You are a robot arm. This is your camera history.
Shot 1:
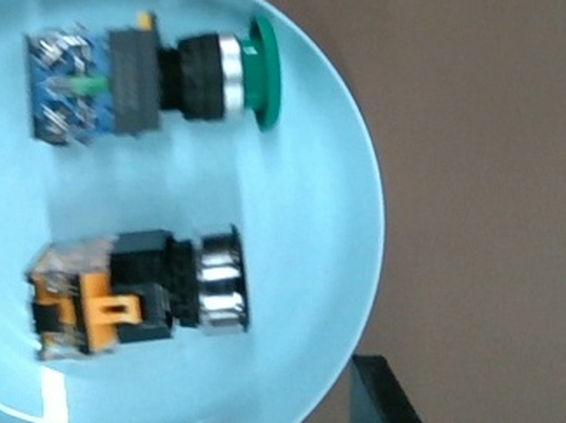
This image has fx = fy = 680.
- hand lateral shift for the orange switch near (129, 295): left by 1.0 cm
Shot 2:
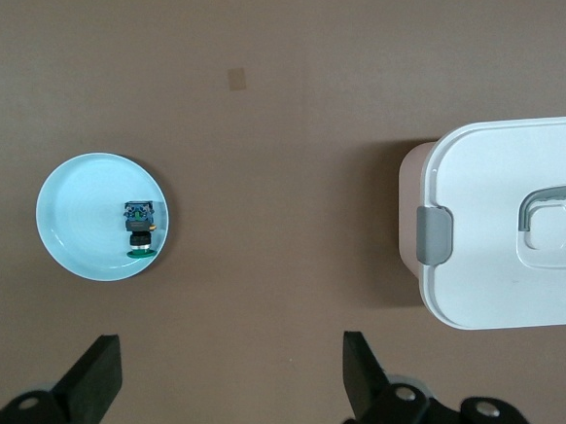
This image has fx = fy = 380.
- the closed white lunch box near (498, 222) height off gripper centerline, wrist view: up by 1.2 cm
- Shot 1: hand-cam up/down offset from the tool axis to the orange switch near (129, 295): up by 0.5 cm
